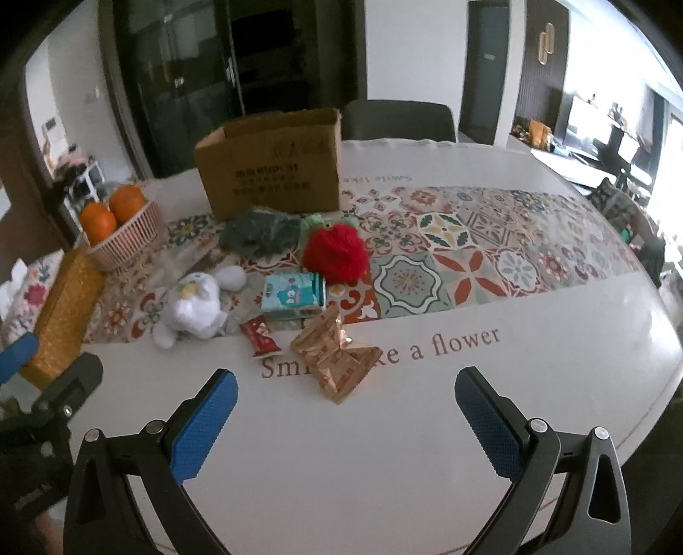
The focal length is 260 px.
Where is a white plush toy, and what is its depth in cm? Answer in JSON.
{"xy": [193, 303], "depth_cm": 25.2}
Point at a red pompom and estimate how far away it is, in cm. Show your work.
Pixel: (335, 253)
Edges: (303, 265), (363, 247)
Apparent size = sqrt((363 - 303)^2 + (265 - 247)^2) = 63 px
Real size ≈ 7.9 cm
Depth = focal length * real size / apparent size = 260 * 7.9 / 63 = 32.6 cm
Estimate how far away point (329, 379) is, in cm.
24.4
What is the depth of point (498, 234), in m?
0.395
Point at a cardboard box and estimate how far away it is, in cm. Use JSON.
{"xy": [273, 160], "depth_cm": 35.4}
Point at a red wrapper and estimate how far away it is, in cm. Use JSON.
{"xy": [255, 328], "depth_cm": 27.8}
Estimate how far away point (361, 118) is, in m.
0.671
